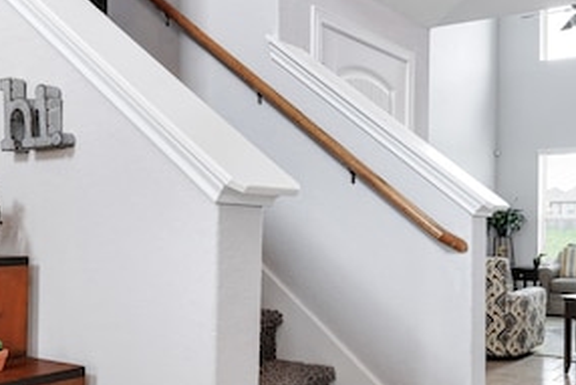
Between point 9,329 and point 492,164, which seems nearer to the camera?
point 9,329

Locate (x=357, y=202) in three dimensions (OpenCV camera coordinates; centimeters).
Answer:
(28, 4, 264)

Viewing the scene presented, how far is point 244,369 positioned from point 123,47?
2.65 ft

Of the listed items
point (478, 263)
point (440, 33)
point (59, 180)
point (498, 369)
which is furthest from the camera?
point (440, 33)

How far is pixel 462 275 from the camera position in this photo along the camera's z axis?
2.30 metres

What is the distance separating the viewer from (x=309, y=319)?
2.76m

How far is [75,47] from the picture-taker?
1647 millimetres

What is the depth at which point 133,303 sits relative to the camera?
1.54 m

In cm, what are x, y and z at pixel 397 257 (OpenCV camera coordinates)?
(41, 24, 250)

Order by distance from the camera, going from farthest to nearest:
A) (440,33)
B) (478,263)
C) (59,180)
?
(440,33), (478,263), (59,180)

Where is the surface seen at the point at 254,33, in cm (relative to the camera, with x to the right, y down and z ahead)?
(-14, -74, 325)

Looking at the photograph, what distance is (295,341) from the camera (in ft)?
9.17

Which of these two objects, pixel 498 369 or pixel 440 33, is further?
pixel 440 33

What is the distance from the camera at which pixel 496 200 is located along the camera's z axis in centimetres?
234

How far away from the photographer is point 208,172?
1.37 m

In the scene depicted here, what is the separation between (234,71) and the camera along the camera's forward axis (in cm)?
306

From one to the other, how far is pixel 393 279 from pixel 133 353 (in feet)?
3.96

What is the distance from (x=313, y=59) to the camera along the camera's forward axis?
10.2 ft

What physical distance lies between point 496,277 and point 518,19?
19.9ft

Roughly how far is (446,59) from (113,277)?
8.11 metres

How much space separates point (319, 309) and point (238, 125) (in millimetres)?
902

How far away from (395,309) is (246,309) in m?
1.18

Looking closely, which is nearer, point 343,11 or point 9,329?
point 9,329
